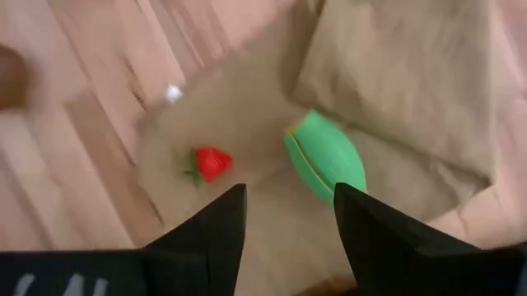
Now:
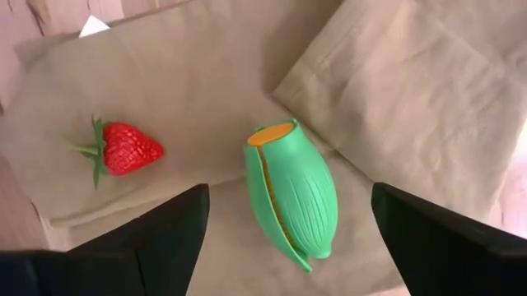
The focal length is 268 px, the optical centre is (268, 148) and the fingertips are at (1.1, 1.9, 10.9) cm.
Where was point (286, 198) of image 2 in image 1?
[322, 164]
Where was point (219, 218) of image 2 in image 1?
[280, 194]
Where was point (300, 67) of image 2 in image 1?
[304, 75]
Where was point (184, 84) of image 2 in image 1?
[233, 110]
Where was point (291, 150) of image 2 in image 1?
[312, 126]
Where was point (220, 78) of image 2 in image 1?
[254, 99]
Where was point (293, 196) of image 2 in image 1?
[327, 162]
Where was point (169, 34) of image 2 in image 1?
[216, 83]
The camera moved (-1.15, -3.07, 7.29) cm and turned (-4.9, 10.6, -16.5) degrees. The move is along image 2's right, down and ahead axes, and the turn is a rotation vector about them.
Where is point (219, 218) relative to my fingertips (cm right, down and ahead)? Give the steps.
Match in image 1: (280, 194)
Lens distortion: small
Without the rotation = (280, 194) rotated by (4.9, -10.6, 16.5) degrees = (221, 166)
Parallax in y = 166 - 218 = -52 px
Pixels from centre = 166 - 148 = 18 px
Depth = (focal length · move down - pixels from centre · move ahead) / parallax = (268 · (-3.07) - 18 · 7.29) / (-52) = (-822.76 - 131.22) / (-52) = -953.98 / (-52) = 18.3 cm
Right of the camera = (x - centre x) · depth / focal length = (219 - 268) · 18.3 / 268 = -3.3 cm
Down from the camera = (y - centre y) · depth / focal length = (218 - 148) · 18.3 / 268 = 4.8 cm
From the fingertips = (right, down, depth) - fingertips = (-3.3, 4.8, 18.3) - (1.1, 1.9, 10.9) = (-4.4, 2.9, 7.4) cm
Would closing now pinch that exact spot? no
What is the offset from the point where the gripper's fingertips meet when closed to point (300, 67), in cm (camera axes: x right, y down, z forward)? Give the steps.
Match in image 1: (304, 75)
Lens distortion: small
Without the rotation = (304, 75) rotated by (4.9, -10.6, 16.5) degrees = (278, 58)
Parallax in x = 278 - 300 = -22 px
Pixels from centre = 278 - 268 = 10 px
Depth = (focal length · move right - pixels from centre · move ahead) / parallax = (268 · (-1.15) - 10 · 7.29) / (-22) = (-308.2 - 72.9) / (-22) = -381.1 / (-22) = 17.3 cm
Right of the camera = (x - centre x) · depth / focal length = (300 - 268) · 17.3 / 268 = 2.1 cm
Down from the camera = (y - centre y) · depth / focal length = (67 - 148) · 17.3 / 268 = -5.2 cm
From the fingertips = (right, down, depth) - fingertips = (2.1, -5.2, 17.3) - (1.1, 1.9, 10.9) = (1.0, -7.1, 6.4) cm
Would closing now pinch that exact spot? no
